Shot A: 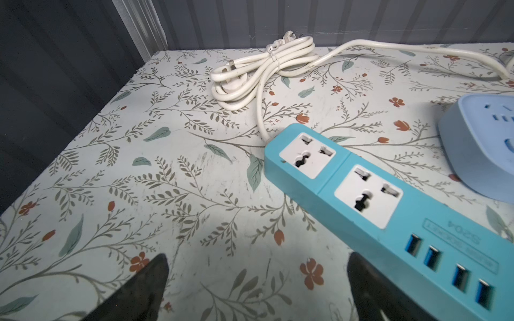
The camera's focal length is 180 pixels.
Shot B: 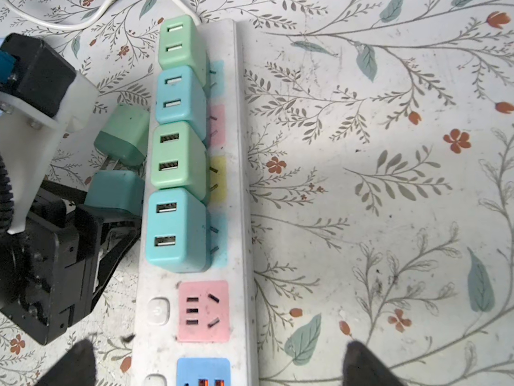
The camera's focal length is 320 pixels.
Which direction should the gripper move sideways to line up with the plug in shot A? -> right
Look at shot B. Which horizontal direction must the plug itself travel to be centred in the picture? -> right
